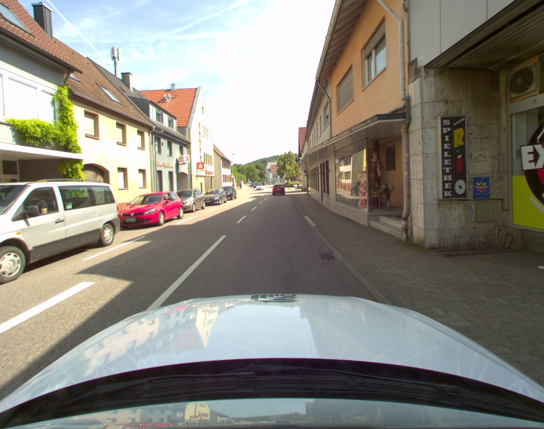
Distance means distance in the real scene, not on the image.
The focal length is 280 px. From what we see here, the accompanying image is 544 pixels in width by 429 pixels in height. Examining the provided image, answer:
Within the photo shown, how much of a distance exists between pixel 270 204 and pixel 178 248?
16029mm

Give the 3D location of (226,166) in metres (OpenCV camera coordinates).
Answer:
(-8.98, -9.41, 54.51)

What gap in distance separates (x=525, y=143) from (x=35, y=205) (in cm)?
918

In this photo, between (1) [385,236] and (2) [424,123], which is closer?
(2) [424,123]

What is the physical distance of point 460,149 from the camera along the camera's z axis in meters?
6.06

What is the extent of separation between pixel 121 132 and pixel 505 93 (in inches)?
720

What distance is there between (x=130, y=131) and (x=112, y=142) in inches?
93.1

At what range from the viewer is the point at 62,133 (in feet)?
37.5

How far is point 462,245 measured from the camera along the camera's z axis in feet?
18.6

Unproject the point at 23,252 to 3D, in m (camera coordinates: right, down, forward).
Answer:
(-4.64, 0.69, 5.33)

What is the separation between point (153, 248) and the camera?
23.5 ft

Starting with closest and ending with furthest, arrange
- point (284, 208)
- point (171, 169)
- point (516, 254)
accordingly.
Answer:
point (516, 254) → point (284, 208) → point (171, 169)

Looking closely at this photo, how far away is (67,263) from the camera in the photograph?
6.15m

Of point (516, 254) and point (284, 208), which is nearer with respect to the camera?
point (516, 254)

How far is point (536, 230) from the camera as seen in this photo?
16.2 feet

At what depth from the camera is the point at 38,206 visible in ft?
17.8

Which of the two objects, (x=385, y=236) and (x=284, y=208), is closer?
(x=385, y=236)

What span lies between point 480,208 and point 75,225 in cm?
923

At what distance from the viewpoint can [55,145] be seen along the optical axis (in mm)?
11626

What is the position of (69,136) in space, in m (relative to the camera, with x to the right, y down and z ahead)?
(-8.78, -3.35, 11.85)

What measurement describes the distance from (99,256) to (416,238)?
7156 millimetres

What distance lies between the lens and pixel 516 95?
20.0 ft

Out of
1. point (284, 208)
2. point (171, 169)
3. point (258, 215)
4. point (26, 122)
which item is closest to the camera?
point (26, 122)
